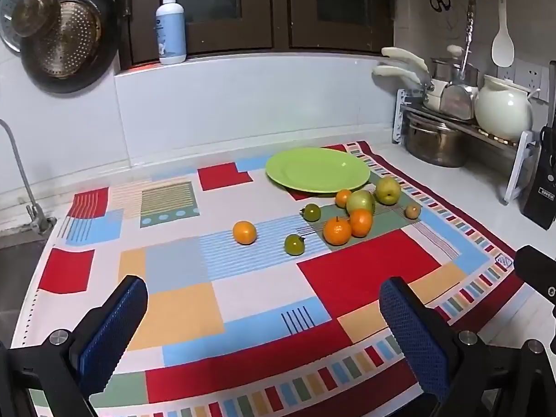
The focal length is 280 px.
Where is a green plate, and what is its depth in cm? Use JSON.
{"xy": [303, 169], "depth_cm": 61.4}
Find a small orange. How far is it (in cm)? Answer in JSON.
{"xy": [336, 230], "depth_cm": 38.3}
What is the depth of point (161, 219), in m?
0.47
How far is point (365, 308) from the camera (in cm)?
29.3
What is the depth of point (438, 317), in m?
0.07
